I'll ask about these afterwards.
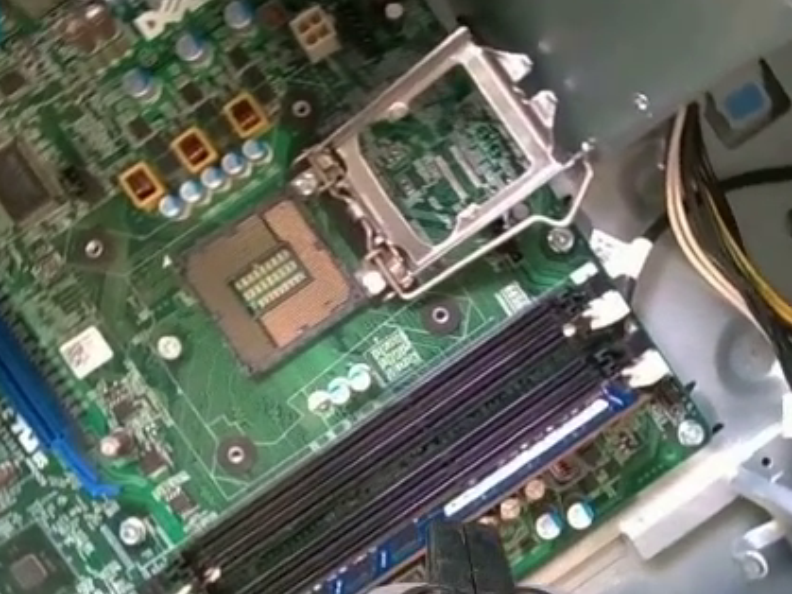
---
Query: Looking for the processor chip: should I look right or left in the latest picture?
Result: left
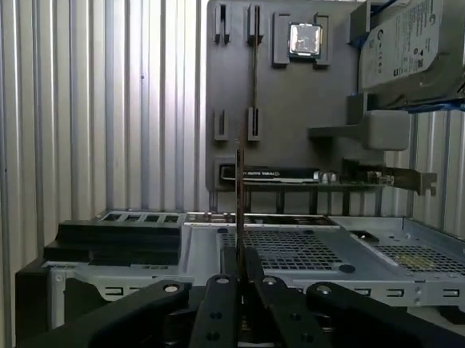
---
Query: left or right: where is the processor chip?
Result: right
